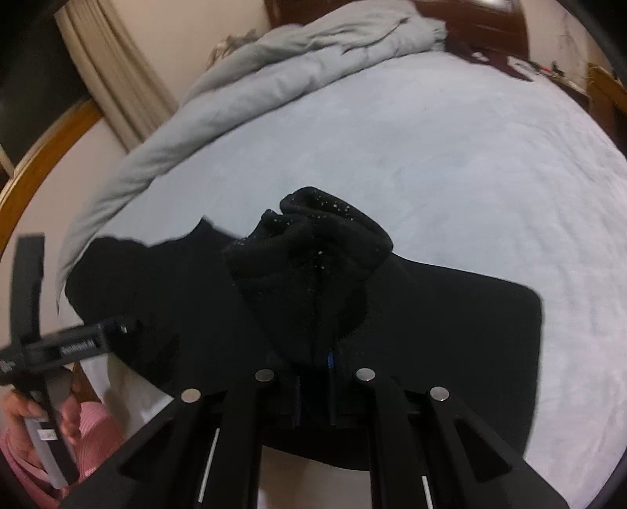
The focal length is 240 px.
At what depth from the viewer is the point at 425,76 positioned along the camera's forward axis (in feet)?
1.717

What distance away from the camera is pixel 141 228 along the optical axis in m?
0.413

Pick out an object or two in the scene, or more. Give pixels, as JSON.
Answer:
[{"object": "black pants", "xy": [314, 274]}]

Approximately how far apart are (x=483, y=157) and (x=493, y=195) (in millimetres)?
96

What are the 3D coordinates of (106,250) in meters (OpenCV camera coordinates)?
(-0.377, -0.030, 0.322)

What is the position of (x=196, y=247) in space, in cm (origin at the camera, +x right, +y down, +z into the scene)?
(-14.4, -2.5, 27.6)

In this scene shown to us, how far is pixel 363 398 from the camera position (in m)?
0.070

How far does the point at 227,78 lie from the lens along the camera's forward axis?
68.6cm

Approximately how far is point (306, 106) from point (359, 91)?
16.3 cm

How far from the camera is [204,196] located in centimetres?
40.5

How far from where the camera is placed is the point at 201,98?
635mm

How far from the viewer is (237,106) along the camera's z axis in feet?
1.730

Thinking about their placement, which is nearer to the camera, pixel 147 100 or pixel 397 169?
pixel 397 169

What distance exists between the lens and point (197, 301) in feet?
0.750

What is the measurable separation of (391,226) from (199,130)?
1.844ft

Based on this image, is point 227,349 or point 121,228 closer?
point 227,349

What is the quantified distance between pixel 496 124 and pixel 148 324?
2.218 feet

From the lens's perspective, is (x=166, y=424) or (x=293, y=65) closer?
(x=166, y=424)
